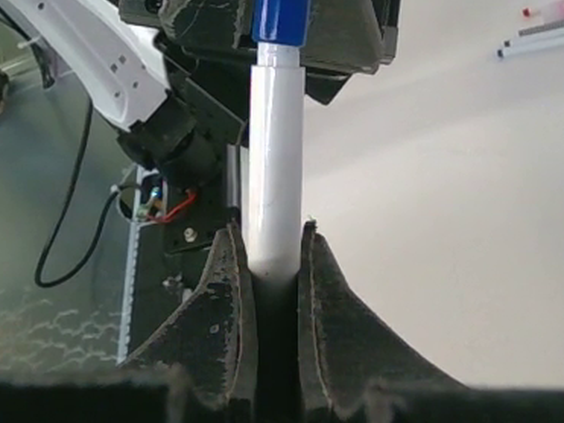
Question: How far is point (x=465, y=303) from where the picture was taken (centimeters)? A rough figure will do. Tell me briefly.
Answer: The camera is separated from point (x=465, y=303) by 55 centimeters.

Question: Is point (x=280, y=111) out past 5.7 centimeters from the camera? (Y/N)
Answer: Y.

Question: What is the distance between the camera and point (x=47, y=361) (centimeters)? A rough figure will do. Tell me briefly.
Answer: Relative to the camera, point (x=47, y=361) sits at a depth of 69 centimeters.

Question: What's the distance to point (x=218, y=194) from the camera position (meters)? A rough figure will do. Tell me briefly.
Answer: The depth of point (x=218, y=194) is 0.71 meters.

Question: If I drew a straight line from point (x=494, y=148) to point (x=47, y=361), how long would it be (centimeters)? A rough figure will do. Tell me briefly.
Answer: The actual distance between point (x=494, y=148) and point (x=47, y=361) is close to 50 centimeters.

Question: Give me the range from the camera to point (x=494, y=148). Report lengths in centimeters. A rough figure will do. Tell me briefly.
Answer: The distance from the camera to point (x=494, y=148) is 61 centimeters.

